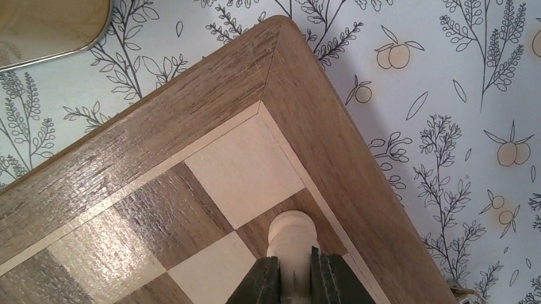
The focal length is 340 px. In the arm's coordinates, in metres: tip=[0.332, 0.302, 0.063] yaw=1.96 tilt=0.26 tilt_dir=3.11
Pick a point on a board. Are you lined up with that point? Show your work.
Board: at (155, 119)
Where the gripper would land: (301, 274)
Gap right in the picture: about -0.044 m
Gap up in the picture: about 0.042 m
Picture right, in the arm's axes = (cos(yaw), sin(yaw)) = (cos(1.96), sin(1.96)) = (-0.379, 0.925)
Picture up, in the arm's axes = (-sin(yaw), cos(yaw)) = (-0.925, -0.379)
Move = gap right * picture right + gap up * picture up = -0.044 * (-0.379, 0.925) + 0.042 * (-0.925, -0.379) = (-0.022, -0.057) m
New position = tip + move = (0.332, 0.302) + (-0.022, -0.057) = (0.310, 0.245) m
Distance to move = sqrt((-0.022)^2 + (-0.057)^2) = 0.061 m
Lined up (within 0.02 m)? 0.061 >= 0.02, so no
